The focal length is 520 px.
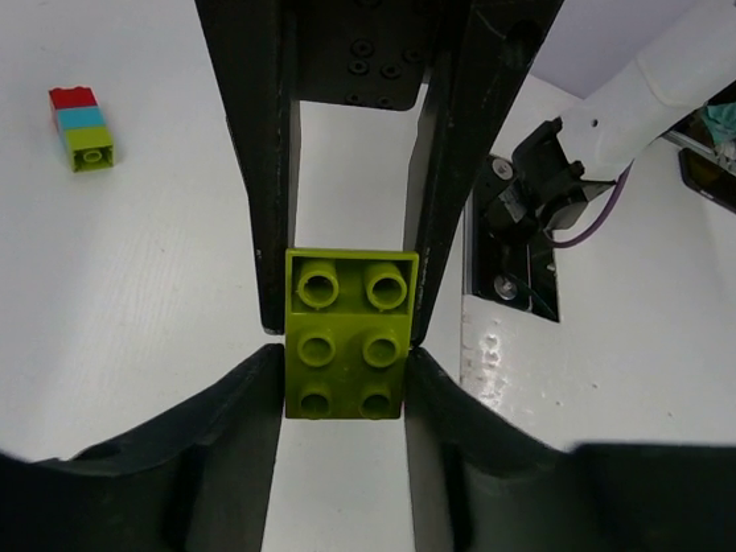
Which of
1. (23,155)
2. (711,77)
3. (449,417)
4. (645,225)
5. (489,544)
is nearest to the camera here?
(489,544)

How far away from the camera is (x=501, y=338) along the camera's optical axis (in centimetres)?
53.3

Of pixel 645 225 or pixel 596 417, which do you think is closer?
pixel 596 417

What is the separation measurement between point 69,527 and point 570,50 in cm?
82.3

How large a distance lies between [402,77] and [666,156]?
2.722 feet

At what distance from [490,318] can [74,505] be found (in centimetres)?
51.7

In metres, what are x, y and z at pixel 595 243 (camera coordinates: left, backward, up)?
(-0.290, -0.663, 0.041)

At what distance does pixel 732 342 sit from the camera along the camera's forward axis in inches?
27.64

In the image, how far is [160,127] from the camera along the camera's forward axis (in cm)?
46.8

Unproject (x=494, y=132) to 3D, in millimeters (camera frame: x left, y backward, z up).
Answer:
(-28, -117, 32)

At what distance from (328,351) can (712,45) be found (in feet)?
1.271

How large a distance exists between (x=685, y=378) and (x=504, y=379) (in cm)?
27.9

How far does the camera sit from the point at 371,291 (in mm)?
122

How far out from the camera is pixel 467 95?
0.369ft

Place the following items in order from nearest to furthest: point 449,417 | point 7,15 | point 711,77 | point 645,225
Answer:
1. point 449,417
2. point 711,77
3. point 7,15
4. point 645,225

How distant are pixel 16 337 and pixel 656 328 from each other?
67.3cm

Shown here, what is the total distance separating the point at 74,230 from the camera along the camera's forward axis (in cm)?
39.7

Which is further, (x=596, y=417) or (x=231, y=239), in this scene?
(x=596, y=417)

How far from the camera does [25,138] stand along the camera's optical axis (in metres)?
0.412

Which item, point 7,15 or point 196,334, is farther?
point 7,15

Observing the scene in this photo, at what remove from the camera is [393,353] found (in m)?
0.126

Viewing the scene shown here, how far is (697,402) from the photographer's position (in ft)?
2.035

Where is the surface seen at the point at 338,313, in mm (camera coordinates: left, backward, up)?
(7, -124, -9)
